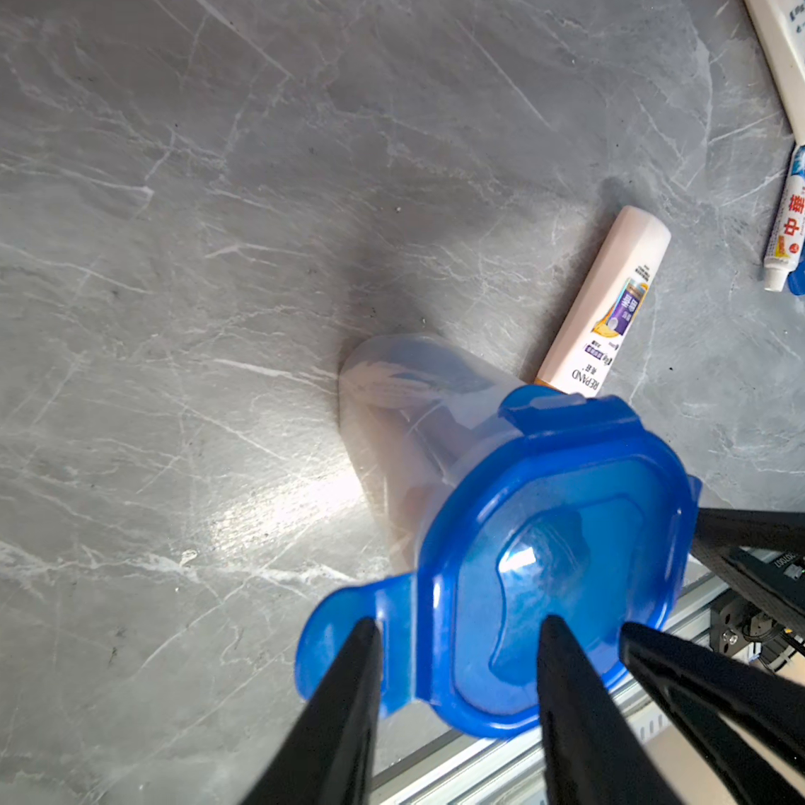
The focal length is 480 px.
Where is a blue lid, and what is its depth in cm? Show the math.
Pixel: (559, 532)
Edge pixels: (419, 698), (655, 436)
Apparent size = √((655 - 419)² + (698 - 436)²) = 353 px
True size ≈ 8.2 cm
Distance = focal length · true size / apparent size = 480 · 8.2 / 353 = 11.2 cm
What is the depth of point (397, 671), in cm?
10.7
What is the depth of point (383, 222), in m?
0.222
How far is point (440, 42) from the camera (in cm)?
21.2
